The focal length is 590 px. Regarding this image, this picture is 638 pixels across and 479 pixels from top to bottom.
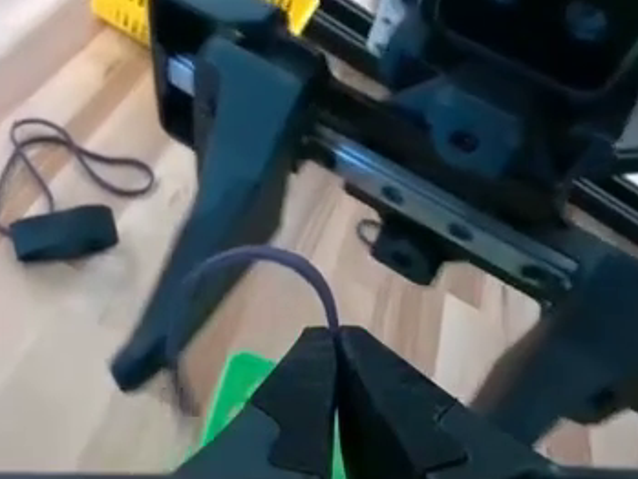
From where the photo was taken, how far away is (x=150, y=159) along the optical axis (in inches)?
14.86

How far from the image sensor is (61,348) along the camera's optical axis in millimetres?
282

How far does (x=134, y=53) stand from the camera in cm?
42.6

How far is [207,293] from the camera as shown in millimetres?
133

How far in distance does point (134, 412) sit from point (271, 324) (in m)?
0.098

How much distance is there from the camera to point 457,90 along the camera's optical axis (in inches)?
5.53

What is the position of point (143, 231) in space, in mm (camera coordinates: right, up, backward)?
(-104, 5, -344)

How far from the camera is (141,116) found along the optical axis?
395mm

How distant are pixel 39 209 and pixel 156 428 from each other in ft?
0.450

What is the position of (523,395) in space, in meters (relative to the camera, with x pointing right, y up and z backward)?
(0.043, -0.033, -0.125)

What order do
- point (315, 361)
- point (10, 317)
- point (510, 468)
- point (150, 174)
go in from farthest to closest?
point (150, 174)
point (10, 317)
point (315, 361)
point (510, 468)

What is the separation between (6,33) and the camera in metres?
0.377

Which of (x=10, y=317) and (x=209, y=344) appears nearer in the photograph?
(x=10, y=317)

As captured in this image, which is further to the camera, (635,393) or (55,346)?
(55,346)

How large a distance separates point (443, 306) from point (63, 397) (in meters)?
0.267

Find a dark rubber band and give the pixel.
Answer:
[265, 253]

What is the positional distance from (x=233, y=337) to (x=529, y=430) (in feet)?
0.751

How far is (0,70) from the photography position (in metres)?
0.358
